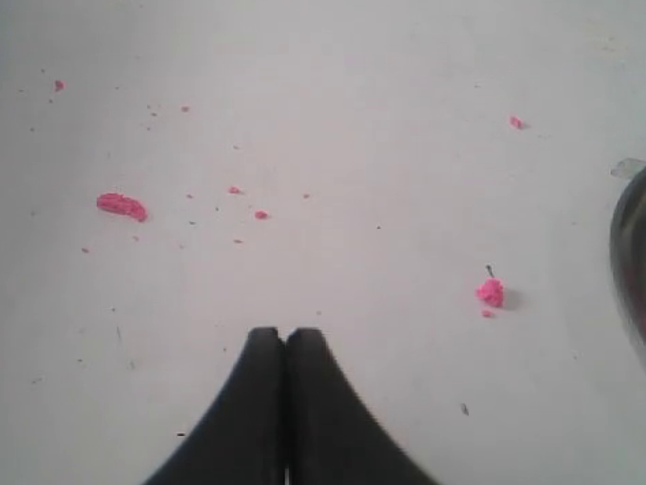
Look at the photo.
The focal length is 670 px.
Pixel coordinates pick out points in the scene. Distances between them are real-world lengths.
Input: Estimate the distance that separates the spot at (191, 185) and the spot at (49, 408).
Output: 5.1 inches.
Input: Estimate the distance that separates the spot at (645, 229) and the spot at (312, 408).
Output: 11.7 inches.
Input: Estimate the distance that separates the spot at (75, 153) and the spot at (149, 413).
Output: 6.2 inches.
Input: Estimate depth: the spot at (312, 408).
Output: 3.5 inches.
